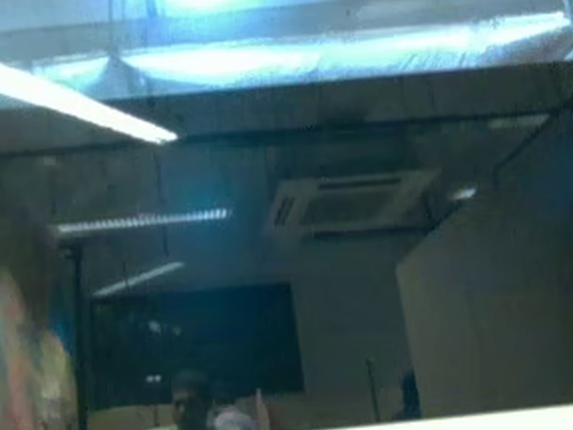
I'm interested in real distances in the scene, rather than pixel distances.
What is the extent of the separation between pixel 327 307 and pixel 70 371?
0.301 metres

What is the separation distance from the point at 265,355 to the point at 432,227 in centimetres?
25.6

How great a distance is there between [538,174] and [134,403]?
563mm

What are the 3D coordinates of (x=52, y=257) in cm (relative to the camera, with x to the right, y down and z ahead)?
(-27.7, 5.0, 73.6)

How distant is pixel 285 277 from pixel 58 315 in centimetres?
26.7

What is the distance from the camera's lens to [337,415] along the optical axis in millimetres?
708

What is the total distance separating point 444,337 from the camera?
2.477 feet

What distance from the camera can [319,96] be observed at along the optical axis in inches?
33.50

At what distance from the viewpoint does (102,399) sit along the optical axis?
2.232ft

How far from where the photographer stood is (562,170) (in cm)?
85.6

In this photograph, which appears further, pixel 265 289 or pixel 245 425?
pixel 265 289

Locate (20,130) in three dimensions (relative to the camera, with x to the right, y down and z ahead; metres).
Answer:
(-0.340, -0.109, 0.800)

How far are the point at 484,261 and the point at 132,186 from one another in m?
0.431

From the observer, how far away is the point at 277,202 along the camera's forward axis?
2.618 ft

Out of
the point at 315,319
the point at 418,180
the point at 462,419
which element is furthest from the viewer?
the point at 418,180

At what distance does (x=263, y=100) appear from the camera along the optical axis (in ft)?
2.753

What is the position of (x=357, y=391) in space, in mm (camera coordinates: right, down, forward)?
(77, 196, 720)

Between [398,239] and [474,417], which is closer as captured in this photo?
[474,417]

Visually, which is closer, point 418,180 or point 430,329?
point 430,329

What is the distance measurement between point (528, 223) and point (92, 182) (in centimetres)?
53.1

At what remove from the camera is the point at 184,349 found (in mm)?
712

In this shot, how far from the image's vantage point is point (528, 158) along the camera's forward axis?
0.858 meters

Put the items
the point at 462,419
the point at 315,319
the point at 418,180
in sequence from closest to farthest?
the point at 462,419, the point at 315,319, the point at 418,180
